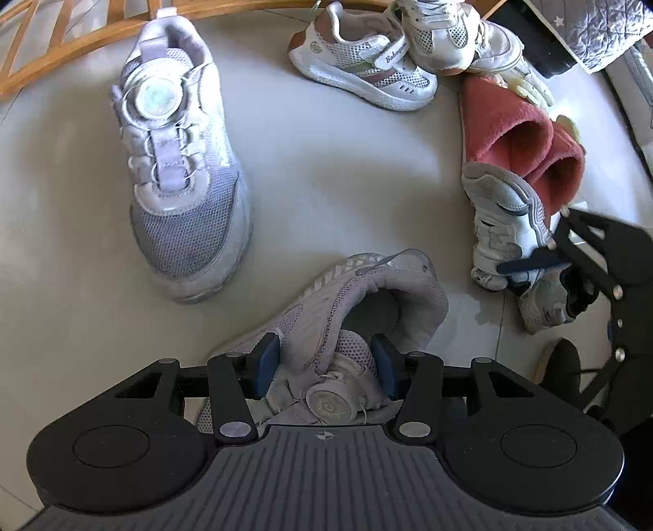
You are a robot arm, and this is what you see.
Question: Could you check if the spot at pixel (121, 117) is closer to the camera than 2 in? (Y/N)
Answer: N

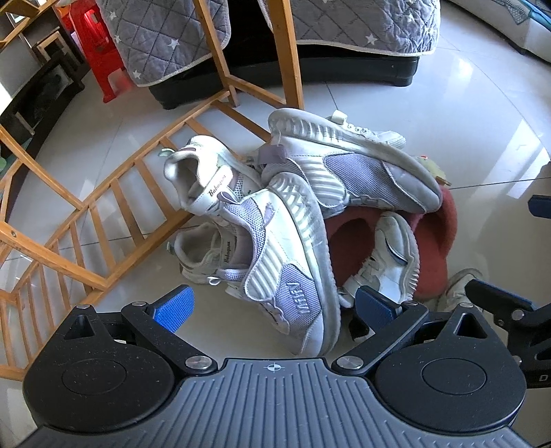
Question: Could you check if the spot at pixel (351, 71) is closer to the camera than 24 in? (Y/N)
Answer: Y

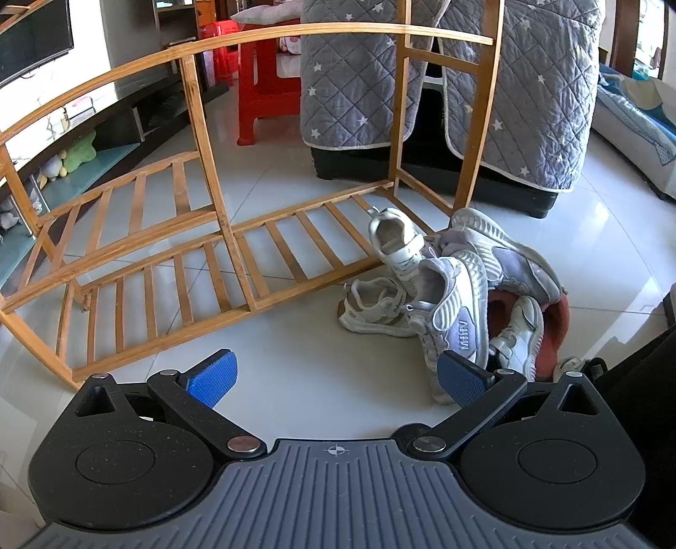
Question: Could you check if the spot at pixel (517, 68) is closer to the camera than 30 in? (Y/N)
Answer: Y

